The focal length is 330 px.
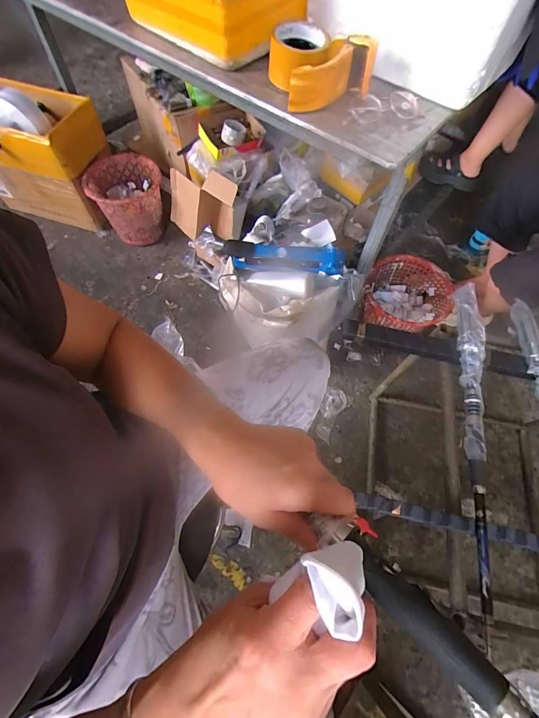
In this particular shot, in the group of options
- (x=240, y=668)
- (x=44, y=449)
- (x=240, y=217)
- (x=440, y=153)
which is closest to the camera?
(x=240, y=668)

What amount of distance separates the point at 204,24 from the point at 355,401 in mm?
998

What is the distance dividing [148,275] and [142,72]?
0.695 meters

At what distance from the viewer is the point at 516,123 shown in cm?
113.3

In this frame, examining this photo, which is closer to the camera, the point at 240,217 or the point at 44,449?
the point at 44,449

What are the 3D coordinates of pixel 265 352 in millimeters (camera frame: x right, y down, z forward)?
(-7, -11, 548)

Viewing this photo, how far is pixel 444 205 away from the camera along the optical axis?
4.978 feet

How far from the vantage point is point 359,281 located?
0.876 m

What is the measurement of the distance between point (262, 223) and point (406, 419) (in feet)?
2.553

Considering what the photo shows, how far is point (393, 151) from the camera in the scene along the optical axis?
470 millimetres

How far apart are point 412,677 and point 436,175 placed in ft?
5.451

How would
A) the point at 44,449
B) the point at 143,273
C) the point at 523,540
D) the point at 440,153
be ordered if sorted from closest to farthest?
the point at 44,449 < the point at 523,540 < the point at 143,273 < the point at 440,153

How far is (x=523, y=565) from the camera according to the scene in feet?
3.017

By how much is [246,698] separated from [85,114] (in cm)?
158.0

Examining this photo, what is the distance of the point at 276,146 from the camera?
4.117 ft

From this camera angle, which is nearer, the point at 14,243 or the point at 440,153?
the point at 14,243

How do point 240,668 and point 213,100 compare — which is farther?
point 213,100

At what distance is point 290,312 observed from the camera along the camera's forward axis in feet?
2.597

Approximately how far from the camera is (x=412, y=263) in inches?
43.01

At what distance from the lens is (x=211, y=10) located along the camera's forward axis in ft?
1.586

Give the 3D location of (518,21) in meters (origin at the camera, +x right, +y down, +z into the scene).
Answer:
(0.343, -0.466, 0.454)

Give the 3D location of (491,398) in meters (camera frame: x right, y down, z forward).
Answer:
(0.771, 0.139, 1.143)

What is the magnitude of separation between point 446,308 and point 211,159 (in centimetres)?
95.2
